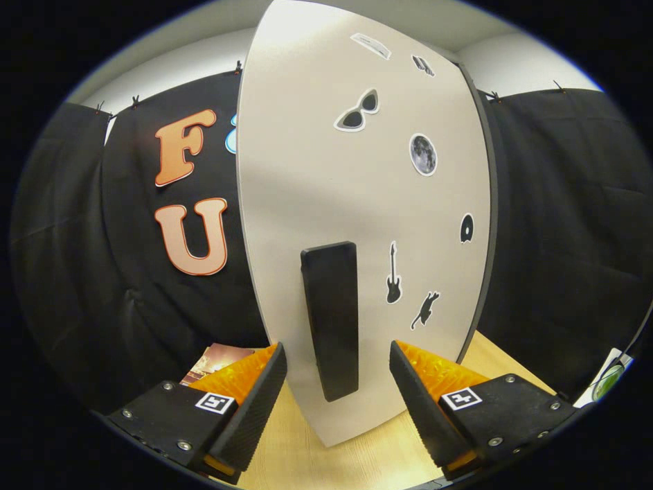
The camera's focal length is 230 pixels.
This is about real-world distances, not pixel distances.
How far is point (x=168, y=203) away from point (x=499, y=176)? Say it as you would aloud.

one hundred thirty-nine centimetres

Is point (x=168, y=203) located more distant from the camera compared to point (x=506, y=285)?

no

Give me the range from the camera to point (x=507, y=162). Say it as you would aloud.

seventy-eight centimetres

Can you tell how far point (x=499, y=176) is from the camera? Say it as you would aloud.

eighty centimetres

Find the depth of point (x=511, y=153). Say it as you would aloud.

seventy-five centimetres

How much extra depth does point (x=519, y=208) have over point (x=182, y=224)? Say it as you would aloud.

twelve centimetres

